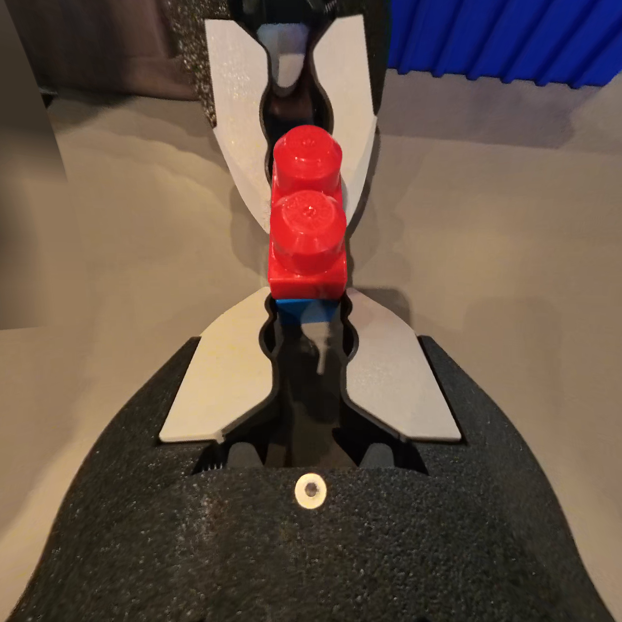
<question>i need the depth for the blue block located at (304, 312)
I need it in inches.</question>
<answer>5.2 inches</answer>
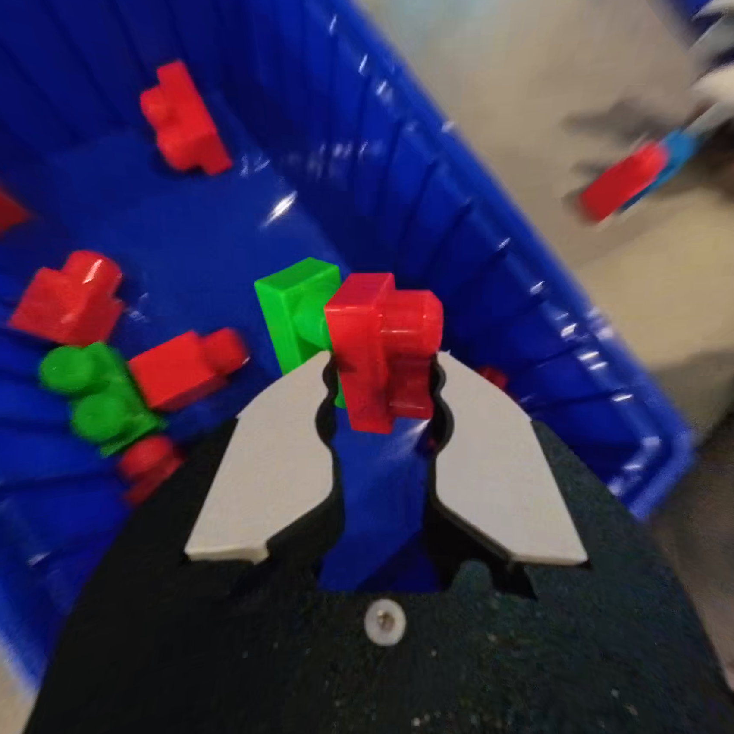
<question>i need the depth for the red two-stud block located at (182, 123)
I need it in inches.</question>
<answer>9.8 inches</answer>
